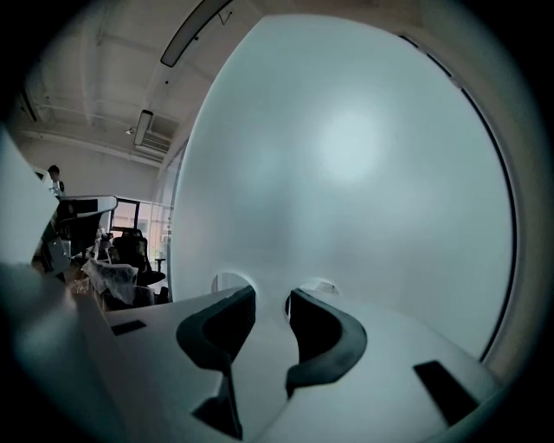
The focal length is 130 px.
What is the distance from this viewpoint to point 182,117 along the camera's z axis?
7.145 ft
